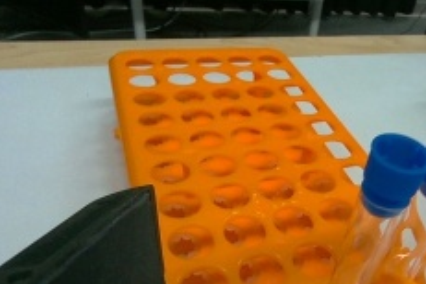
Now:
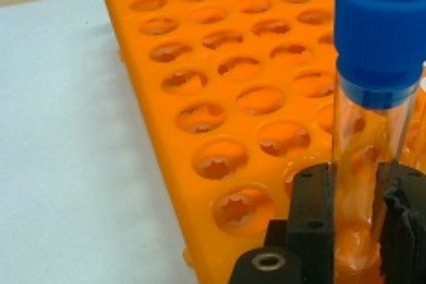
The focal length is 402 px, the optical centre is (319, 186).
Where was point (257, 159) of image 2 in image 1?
[220, 246]
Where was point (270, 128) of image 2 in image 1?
[234, 219]
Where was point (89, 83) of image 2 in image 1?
[80, 150]
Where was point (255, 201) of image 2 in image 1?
[211, 278]
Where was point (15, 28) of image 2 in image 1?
[21, 90]
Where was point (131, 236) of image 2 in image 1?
out of view
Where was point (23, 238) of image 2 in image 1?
out of view
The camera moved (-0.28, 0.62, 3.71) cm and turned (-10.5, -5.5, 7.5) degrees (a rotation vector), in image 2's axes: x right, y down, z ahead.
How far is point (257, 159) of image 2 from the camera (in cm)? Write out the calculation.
In image 1: (220, 246)
Lens distortion: small
Without the rotation = (220, 246) rotated by (10.5, 5.5, -7.5) degrees = (265, 181)
Shift in y = 181 - 159 = 22 px
Pixels from centre = 181 - 186 = -5 px
Depth = (focal length · move down - pixels from centre · move ahead) / shift = (402 · 0.62 - (-5) · 3.71) / 22 = (249.24 - (-18.55)) / 22 = 267.79 / 22 = 12.2 cm
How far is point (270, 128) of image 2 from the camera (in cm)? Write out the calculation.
In image 1: (234, 219)
Lens distortion: small
Without the rotation = (234, 219) rotated by (10.5, 5.5, -7.5) degrees = (274, 153)
Shift in y = 153 - 128 = 25 px
Pixels from centre = 153 - 186 = -33 px
Depth = (focal length · move down - pixels from centre · move ahead) / shift = (402 · 0.62 - (-33) · 3.71) / 25 = (249.24 - (-122.43)) / 25 = 371.67 / 25 = 14.9 cm
